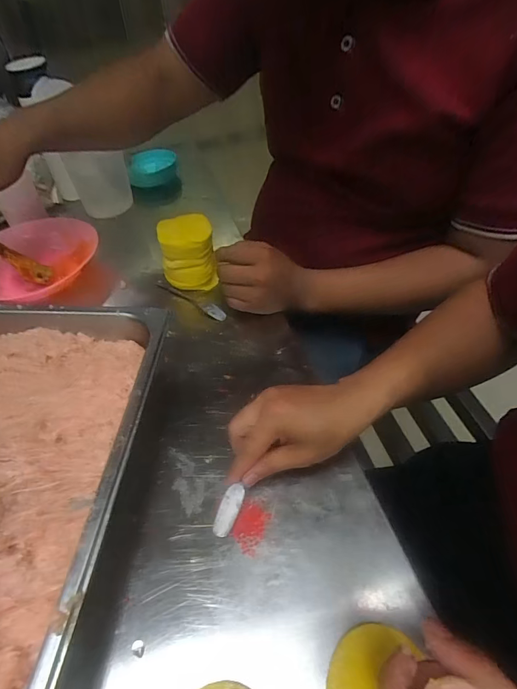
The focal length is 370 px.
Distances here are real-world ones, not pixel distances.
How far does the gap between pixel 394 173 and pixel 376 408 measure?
30.3 cm

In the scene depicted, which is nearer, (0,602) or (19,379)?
(0,602)

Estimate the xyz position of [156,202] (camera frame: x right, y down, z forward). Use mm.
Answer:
(-219, -287, 822)

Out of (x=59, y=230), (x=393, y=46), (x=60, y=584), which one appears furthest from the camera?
(x=59, y=230)

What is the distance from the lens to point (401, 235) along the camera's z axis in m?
0.546

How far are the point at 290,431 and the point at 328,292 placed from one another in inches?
9.62

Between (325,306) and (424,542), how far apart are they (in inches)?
12.31

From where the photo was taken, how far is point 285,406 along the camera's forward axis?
1.071 feet

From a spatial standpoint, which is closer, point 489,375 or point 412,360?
point 412,360

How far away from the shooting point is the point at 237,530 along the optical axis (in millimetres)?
323

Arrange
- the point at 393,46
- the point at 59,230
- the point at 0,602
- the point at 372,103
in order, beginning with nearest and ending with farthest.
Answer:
the point at 0,602 → the point at 393,46 → the point at 372,103 → the point at 59,230

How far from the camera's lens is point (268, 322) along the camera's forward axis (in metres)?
0.526

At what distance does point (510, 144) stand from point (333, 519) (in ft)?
1.322

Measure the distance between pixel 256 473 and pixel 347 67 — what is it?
0.437 m

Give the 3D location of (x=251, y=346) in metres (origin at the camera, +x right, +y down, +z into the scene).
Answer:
(-0.011, 0.009, 0.497)

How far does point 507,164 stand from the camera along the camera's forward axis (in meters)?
0.433

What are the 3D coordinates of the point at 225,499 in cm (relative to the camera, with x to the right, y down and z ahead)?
(-3.2, 14.8, 33.2)

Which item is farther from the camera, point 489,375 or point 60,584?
point 489,375

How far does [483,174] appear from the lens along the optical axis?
0.445m

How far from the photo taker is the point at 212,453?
0.380 metres

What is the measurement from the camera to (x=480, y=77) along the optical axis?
0.413 meters

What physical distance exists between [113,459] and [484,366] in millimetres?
391

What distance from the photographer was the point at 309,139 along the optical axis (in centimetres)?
54.9
